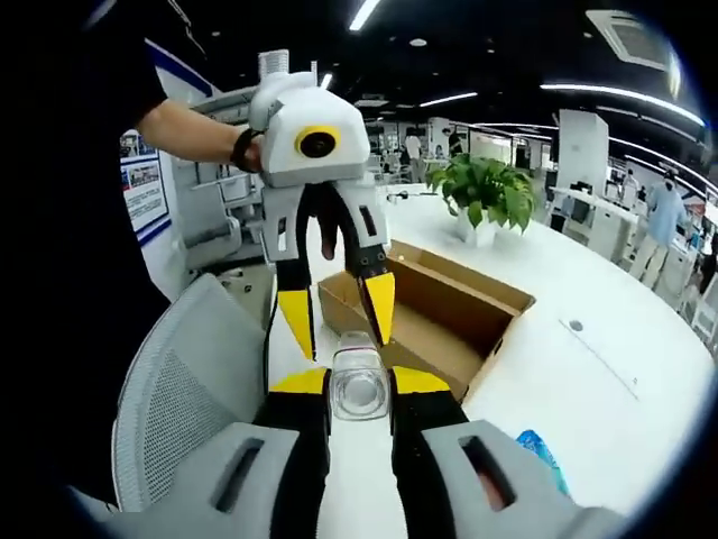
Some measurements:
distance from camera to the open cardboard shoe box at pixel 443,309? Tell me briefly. Somewhere near 402mm.
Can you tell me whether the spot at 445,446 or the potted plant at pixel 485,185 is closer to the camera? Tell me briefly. The spot at 445,446, by the look of it.
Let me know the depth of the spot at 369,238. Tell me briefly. It's roughly 163mm from the lens.
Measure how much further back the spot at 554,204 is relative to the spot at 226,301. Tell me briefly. Around 2688mm deeper.
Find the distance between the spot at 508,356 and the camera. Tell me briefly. About 320mm from the camera.
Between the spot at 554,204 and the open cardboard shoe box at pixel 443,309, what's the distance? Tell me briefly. I get 4380mm.
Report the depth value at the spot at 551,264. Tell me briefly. The camera is 566mm from the spot at 551,264.
